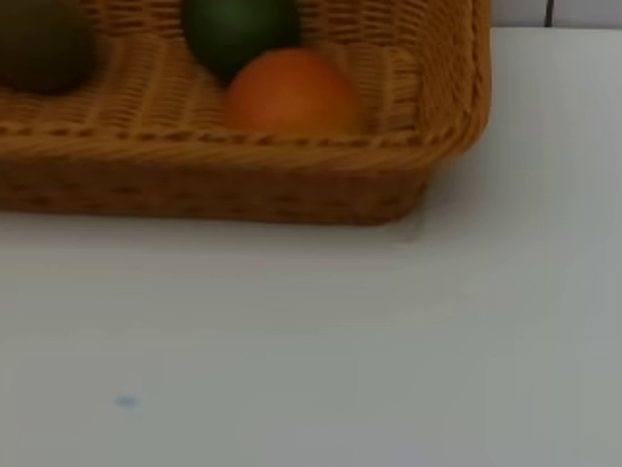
The spot at [566, 275] is less than 30 inches from camera, true?
A. No B. Yes
-> B. Yes
Determine the distance from the spot at [566, 275] to the spot at [418, 164].
A. 2.3 inches B. 6.0 inches C. 3.7 inches
-> C. 3.7 inches
Are the camera and the spot at [210, 458] separated by more than 30 inches?
A. No B. Yes
-> A. No
